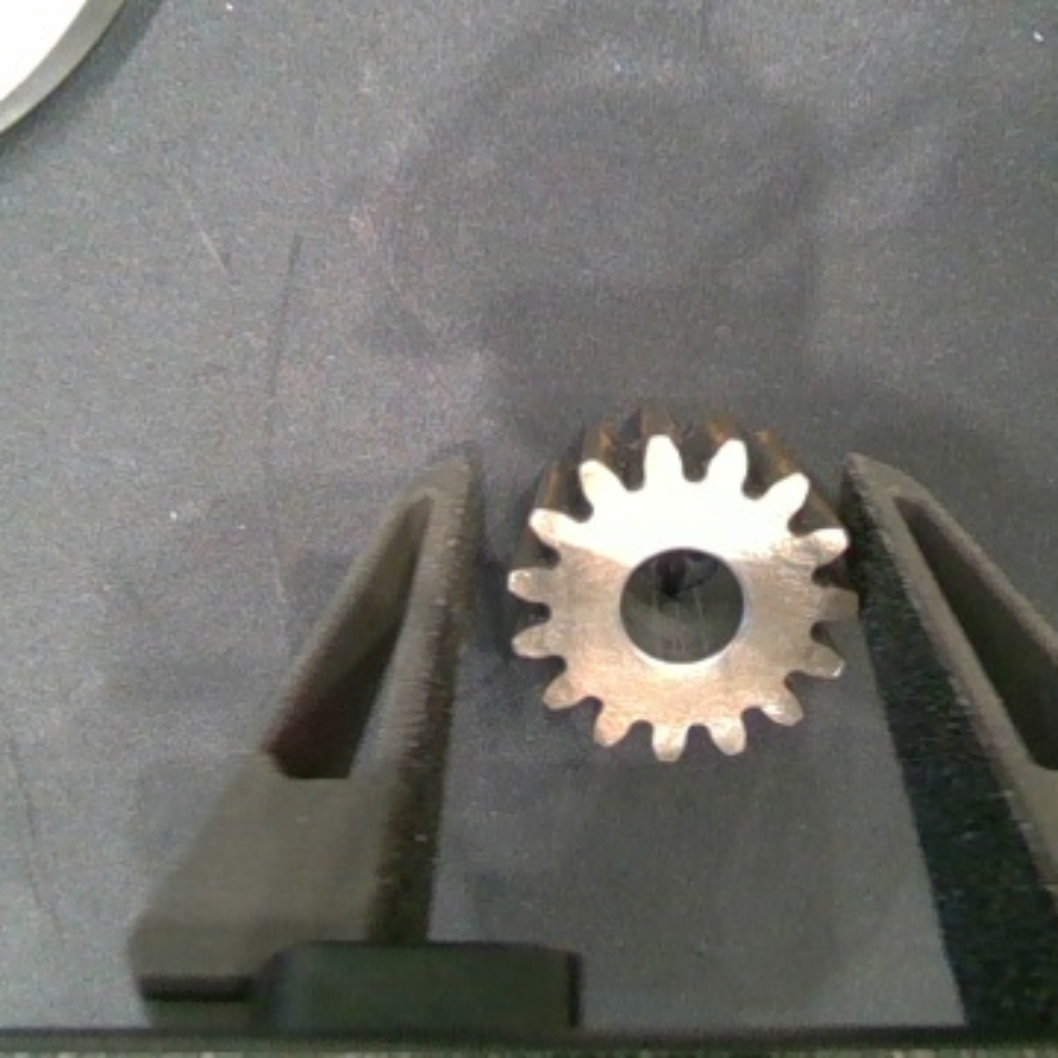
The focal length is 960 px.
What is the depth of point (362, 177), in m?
0.126
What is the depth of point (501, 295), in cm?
13.0
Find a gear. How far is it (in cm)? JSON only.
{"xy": [686, 598], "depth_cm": 12.7}
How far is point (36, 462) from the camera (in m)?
0.141
